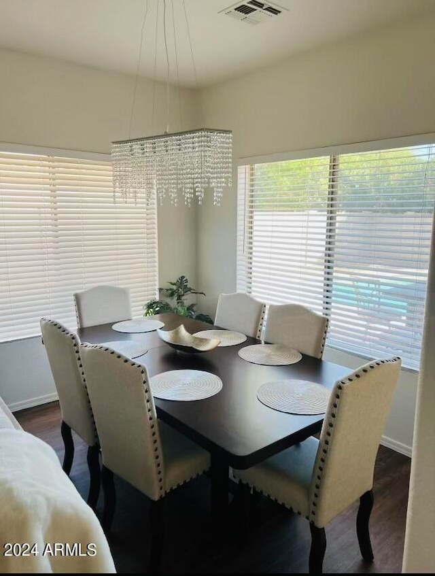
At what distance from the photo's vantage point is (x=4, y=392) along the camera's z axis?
3.39 m

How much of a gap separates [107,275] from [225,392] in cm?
226

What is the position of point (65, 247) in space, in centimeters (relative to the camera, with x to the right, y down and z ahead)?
(-130, -34, 363)

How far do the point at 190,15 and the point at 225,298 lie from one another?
1.90m

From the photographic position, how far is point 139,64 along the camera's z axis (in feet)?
11.5

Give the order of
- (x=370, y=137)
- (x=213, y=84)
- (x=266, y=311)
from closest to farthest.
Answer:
(x=370, y=137) < (x=266, y=311) < (x=213, y=84)

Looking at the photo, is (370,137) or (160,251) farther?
(160,251)

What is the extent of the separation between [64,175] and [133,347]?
5.86 ft

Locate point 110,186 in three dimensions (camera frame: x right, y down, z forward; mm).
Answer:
(-967, -915, 3840)

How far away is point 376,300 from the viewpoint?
2994 mm

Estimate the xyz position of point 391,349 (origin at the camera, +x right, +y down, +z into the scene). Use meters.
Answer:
(1.21, 0.42, 2.95)

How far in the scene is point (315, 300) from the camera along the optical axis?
3441 millimetres

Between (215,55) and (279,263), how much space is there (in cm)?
173

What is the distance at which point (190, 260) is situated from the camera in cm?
454

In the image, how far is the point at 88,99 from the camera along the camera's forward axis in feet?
11.8

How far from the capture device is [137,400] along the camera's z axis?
1.75 m

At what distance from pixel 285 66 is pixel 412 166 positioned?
1.39 metres

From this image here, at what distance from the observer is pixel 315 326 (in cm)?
265

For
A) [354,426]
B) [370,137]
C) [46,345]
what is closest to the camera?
[354,426]

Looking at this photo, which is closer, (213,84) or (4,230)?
(4,230)

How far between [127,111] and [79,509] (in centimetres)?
360

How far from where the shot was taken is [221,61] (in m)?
3.42

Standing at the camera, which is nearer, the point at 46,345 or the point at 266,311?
the point at 46,345
